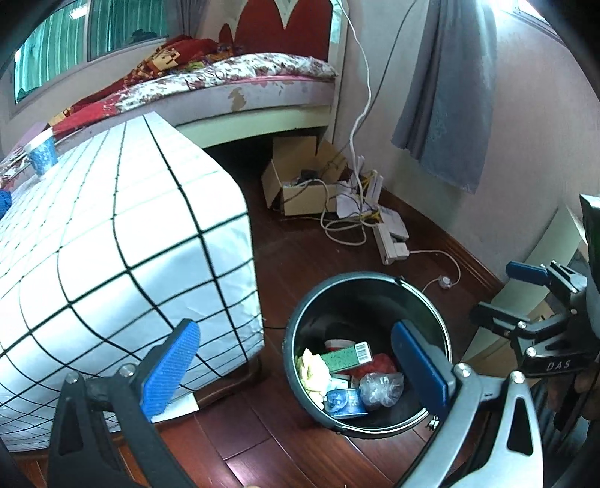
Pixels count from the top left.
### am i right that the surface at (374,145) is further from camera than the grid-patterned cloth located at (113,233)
yes

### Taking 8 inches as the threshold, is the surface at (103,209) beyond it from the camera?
no

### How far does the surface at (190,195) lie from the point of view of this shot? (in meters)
around 0.122 meters

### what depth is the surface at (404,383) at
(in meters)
around 0.325 meters

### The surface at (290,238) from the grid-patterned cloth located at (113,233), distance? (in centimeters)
around 65.0 centimeters

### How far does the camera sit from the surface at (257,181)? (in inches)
around 38.8 inches

